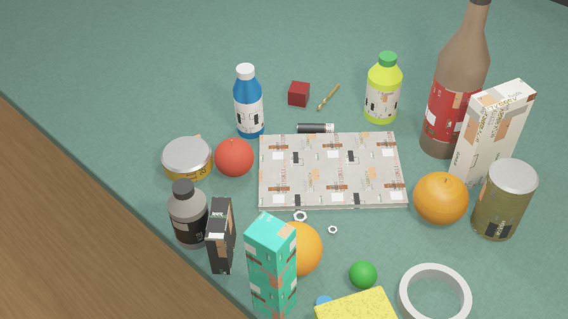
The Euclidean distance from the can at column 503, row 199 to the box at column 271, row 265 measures 34.0cm.
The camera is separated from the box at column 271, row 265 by 63.8cm.
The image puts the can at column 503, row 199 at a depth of 74.8cm.
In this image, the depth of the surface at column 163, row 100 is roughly 105.7cm.
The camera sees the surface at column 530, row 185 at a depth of 73.7cm.
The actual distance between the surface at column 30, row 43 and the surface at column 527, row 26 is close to 108.0cm.
